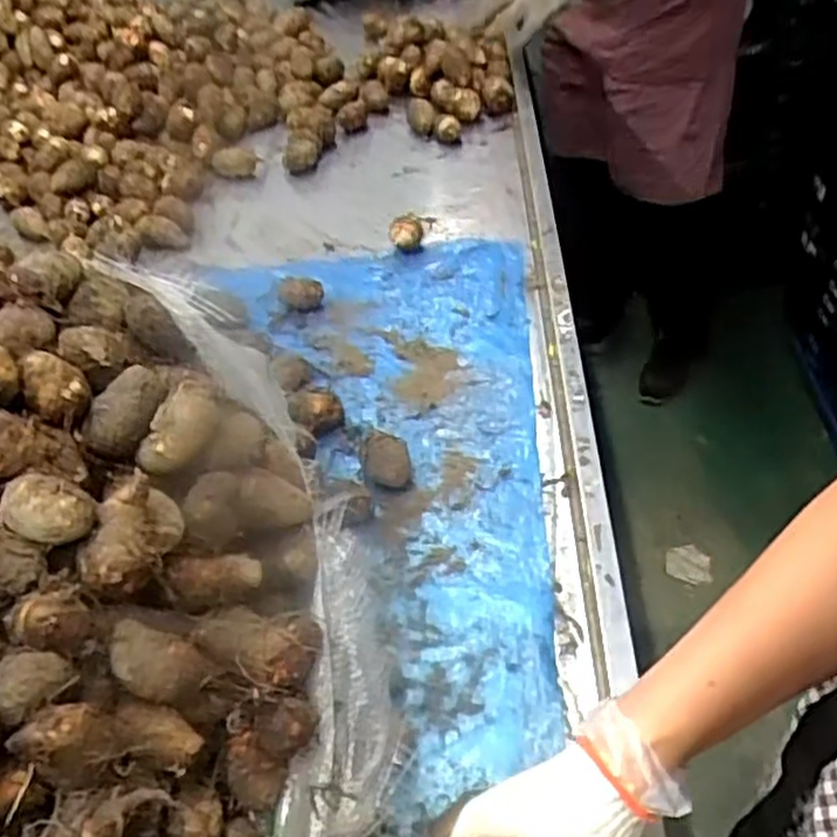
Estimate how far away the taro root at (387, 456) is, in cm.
69.6
